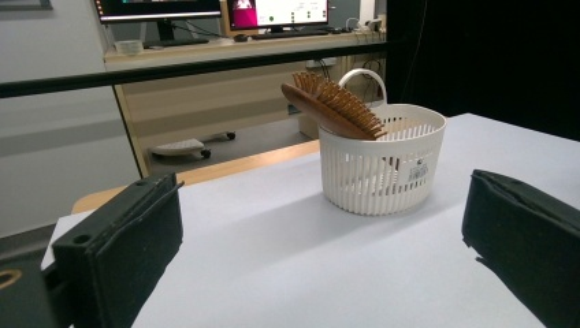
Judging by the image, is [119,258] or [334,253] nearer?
[119,258]

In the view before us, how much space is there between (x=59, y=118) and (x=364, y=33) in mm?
1515

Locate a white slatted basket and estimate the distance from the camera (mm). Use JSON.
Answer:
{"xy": [379, 164], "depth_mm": 320}

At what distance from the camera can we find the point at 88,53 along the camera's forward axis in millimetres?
1147

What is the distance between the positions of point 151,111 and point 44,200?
0.586m

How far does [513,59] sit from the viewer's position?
126.4 cm

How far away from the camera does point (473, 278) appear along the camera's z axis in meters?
0.268

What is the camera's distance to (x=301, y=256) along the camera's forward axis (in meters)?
0.306

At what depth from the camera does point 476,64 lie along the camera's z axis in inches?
55.39

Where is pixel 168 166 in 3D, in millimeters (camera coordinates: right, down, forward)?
(-774, 11, 1885)

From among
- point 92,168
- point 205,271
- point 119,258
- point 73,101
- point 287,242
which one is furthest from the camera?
point 92,168

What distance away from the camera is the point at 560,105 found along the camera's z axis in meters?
1.159

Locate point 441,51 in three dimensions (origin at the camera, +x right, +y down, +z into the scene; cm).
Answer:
(73.5, -55.3, 143.9)

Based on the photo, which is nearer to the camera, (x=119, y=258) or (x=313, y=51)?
(x=119, y=258)

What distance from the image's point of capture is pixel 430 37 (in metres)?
1.395

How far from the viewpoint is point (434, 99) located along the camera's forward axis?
1541mm

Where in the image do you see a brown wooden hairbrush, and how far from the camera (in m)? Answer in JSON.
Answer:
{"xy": [331, 105], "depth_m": 0.291}

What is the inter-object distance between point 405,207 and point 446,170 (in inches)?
5.63

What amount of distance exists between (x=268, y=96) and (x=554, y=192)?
1.326 meters
